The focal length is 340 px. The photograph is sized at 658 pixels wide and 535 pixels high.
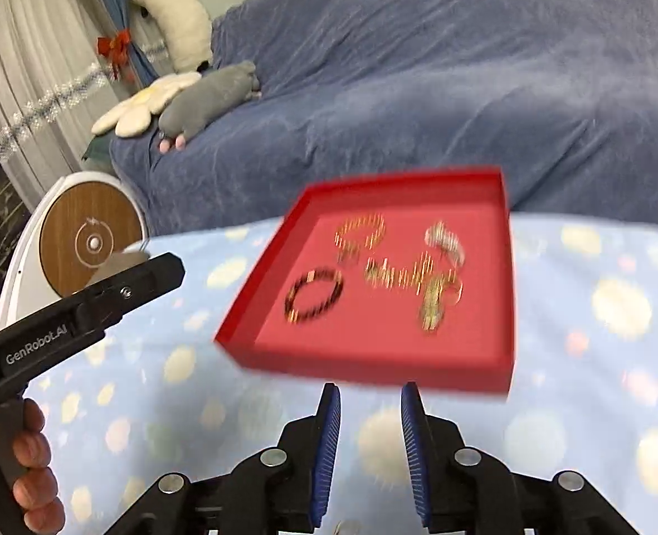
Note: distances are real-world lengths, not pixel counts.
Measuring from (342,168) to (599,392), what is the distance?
30.07 inches

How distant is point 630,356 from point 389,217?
304 mm

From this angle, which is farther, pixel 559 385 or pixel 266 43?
pixel 266 43

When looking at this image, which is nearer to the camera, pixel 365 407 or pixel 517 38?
pixel 365 407

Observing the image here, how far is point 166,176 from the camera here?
3.639 ft

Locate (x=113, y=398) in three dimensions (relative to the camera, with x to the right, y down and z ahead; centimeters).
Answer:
(-27.5, 15.2, 34.5)

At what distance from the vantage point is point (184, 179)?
106.8 cm

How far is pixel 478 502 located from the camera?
0.177 ft

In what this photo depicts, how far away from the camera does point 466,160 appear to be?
0.699 meters

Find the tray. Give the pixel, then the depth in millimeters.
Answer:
[384, 367], 221 millimeters

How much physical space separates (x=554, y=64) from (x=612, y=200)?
1.469 feet

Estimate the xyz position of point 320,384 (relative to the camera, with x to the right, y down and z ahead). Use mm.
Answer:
(-8, 95, 269)

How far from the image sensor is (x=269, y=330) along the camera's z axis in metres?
0.339

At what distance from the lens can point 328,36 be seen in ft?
3.477

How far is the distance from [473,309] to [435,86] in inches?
27.06

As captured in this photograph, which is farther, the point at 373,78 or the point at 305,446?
the point at 373,78

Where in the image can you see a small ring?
(346, 533)

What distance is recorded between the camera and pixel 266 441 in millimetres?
249

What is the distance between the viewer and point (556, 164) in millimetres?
607
